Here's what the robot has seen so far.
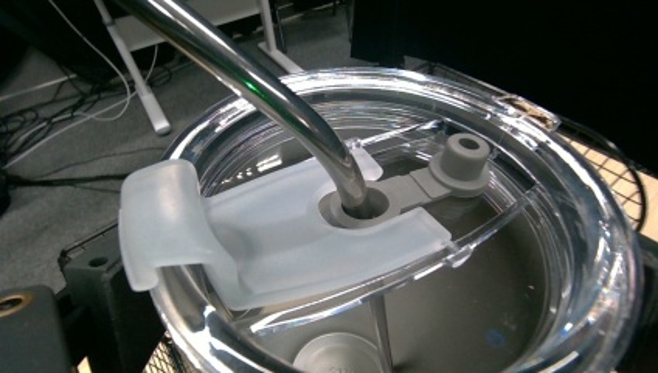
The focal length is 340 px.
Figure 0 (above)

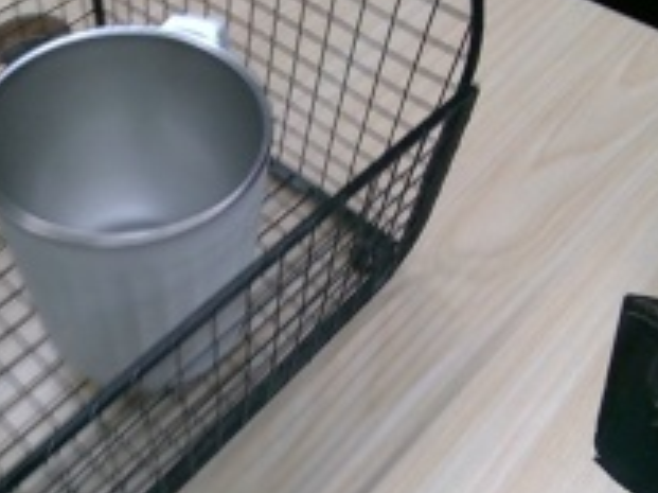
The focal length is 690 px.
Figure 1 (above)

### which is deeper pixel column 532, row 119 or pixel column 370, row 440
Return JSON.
{"estimate": "pixel column 532, row 119"}

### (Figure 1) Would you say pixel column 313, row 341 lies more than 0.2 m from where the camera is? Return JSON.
{"estimate": true}

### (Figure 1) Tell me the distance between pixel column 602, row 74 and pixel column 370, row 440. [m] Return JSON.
{"estimate_m": 0.25}

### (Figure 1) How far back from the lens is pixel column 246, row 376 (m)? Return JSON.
{"estimate_m": 0.26}

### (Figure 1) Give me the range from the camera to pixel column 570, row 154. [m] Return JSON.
{"estimate_m": 0.37}

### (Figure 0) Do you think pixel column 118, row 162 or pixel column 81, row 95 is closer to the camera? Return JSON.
{"estimate": "pixel column 118, row 162"}

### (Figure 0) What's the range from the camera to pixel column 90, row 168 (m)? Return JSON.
{"estimate_m": 1.45}

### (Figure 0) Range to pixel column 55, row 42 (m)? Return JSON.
{"estimate_m": 1.65}

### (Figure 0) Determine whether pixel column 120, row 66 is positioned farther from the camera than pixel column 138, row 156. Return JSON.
{"estimate": true}

